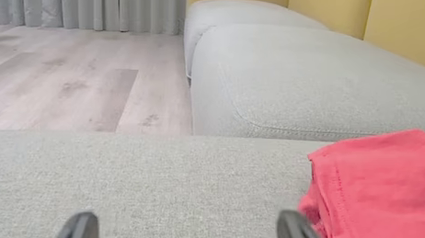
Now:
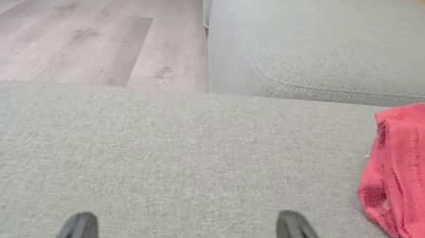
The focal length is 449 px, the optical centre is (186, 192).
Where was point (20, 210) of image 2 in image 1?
[39, 235]
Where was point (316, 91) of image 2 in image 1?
[291, 132]
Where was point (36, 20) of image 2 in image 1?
[26, 74]
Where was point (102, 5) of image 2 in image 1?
[89, 59]
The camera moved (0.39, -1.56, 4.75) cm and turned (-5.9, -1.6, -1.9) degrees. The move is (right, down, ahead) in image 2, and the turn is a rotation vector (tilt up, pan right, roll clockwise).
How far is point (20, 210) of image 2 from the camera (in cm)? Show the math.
Match in image 1: (39, 235)
Lens distortion: small
With the camera's turn undone = (39, 235) rotated by (5.9, 1.6, 1.9) degrees = (53, 184)
Shift in x = 53 - 20 = 33 px
Pixels from centre = 53 - 186 = -133 px
Depth = (focal length * move right - pixels from centre * move ahead) / shift = (449 * 0.39 - (-133) * 4.75) / 33 = (175.11 - (-631.75)) / 33 = 806.86 / 33 = 24.5 cm
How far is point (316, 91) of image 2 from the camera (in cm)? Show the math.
Match in image 1: (291, 132)
Lens distortion: small
With the camera's turn undone = (291, 132) rotated by (5.9, 1.6, 1.9) degrees = (309, 87)
Shift in x = 309 - 316 = -7 px, too small to triangulate
Estimated depth ~ 59.1 cm
